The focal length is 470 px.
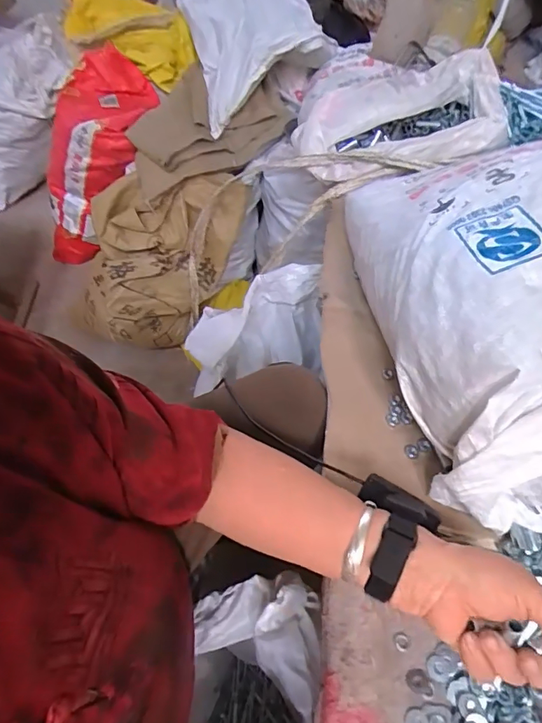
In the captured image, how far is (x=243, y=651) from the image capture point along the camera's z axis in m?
0.710

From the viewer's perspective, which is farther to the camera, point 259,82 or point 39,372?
point 259,82

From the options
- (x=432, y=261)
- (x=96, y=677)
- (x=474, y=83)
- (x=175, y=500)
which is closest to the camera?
(x=96, y=677)

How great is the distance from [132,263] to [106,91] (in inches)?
15.14

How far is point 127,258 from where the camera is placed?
106.7 cm

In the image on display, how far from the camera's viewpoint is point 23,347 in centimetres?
24.0

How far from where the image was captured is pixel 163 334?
1.122m

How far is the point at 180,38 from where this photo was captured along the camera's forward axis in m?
1.072

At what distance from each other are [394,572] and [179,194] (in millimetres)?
898

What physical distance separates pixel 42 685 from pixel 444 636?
274 millimetres

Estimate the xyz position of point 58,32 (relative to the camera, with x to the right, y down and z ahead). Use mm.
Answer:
(-499, -771, 1091)

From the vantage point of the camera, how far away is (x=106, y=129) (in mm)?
1002

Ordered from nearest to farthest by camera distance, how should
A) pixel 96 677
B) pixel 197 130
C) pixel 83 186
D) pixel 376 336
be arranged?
pixel 96 677 < pixel 376 336 < pixel 197 130 < pixel 83 186

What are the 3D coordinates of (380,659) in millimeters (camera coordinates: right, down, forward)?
(95, 257, 403)

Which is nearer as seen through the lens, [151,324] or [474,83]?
[474,83]

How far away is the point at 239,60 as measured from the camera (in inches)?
40.25

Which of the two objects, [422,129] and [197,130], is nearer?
[422,129]

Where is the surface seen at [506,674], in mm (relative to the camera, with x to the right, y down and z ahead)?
(173, 229, 342)

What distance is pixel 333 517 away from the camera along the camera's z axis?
14.71 inches

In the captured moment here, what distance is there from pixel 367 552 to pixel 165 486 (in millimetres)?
162

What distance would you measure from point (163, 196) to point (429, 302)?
2.389ft

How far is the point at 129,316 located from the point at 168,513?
0.809m

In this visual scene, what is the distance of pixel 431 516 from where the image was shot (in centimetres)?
39.7
